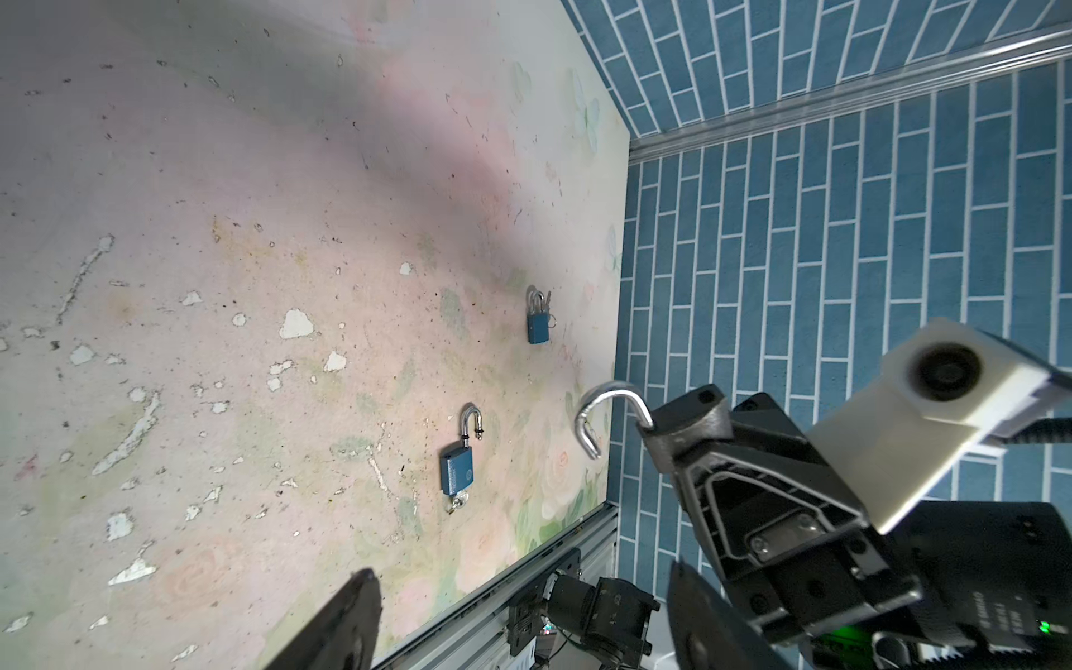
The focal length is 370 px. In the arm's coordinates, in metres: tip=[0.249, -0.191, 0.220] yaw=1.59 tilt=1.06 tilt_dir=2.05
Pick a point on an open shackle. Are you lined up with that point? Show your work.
Open shackle: pixel (465, 417)
Where the gripper would land if lowered straight down: (188, 453)
Gap right in the picture ≈ 0.218 m
Gap up in the picture ≈ -0.018 m (as if seen from straight overhead; perspective puts the point's pixel above the landing spot)
Picture right, in the arm's axes = (cos(yaw), sin(yaw)) = (cos(1.59), sin(1.59)) = (-0.019, 1.000)
Picture up, in the arm's axes = (-sin(yaw), cos(yaw)) = (-1.000, -0.019)
Move = gap right · picture right + gap up · picture up = 0.218 · (-0.019, 1.000) + (-0.018) · (-1.000, -0.019) = (0.014, 0.218) m
Target = tip + move = (0.249, -0.191) + (0.014, 0.218) = (0.263, 0.027) m
Length of the move = √(0.014² + 0.218²) = 0.218 m
Lined up (within 0.02 m)? 0.218 ≥ 0.02, so no
